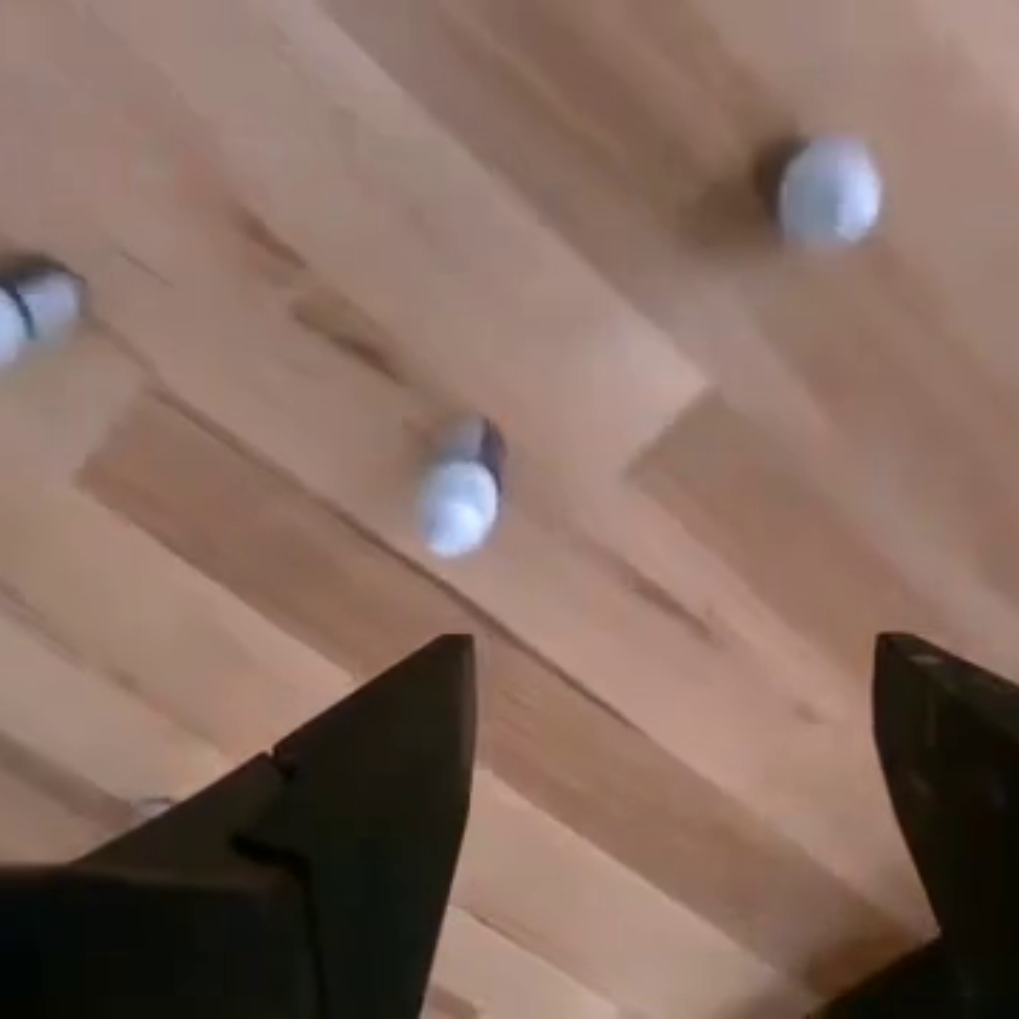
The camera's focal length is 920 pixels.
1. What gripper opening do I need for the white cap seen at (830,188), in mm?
20 mm
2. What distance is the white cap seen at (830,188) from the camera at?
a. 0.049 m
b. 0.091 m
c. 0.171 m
c
